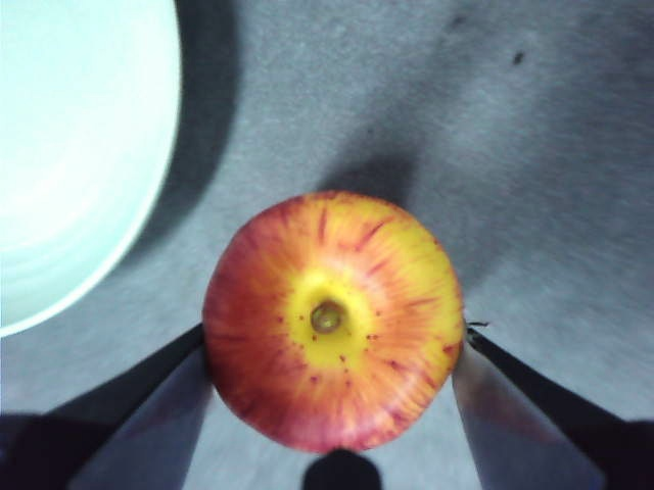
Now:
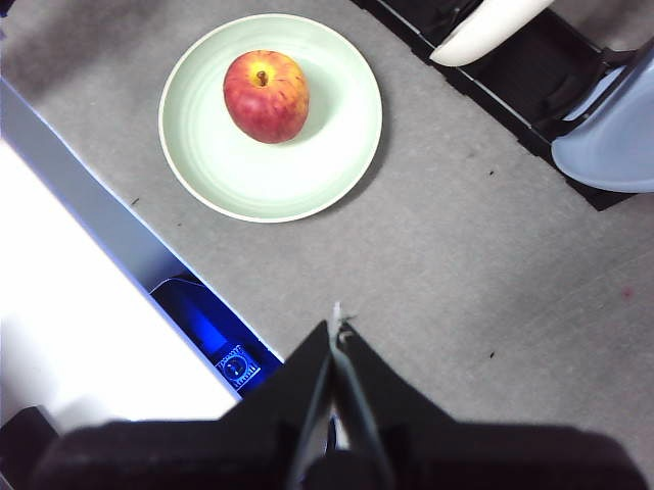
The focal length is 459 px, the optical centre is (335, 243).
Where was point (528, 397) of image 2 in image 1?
out of view
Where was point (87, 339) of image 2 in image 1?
out of view
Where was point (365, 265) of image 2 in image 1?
hidden
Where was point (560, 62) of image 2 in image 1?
out of view
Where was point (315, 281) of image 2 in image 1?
hidden
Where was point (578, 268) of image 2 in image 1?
out of view
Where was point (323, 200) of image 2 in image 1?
[100, 256]
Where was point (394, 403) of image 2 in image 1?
on the gripper
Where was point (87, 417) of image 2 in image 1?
out of view
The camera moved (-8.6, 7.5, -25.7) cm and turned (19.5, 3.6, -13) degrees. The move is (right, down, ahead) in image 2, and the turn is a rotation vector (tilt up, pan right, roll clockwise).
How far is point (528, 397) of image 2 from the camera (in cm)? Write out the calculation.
In image 1: out of view, so can't triangulate
Estimated depth ~ 39.6 cm
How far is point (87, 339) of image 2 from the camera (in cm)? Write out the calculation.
In image 1: out of view, so can't triangulate
Estimated depth ~ 39.4 cm
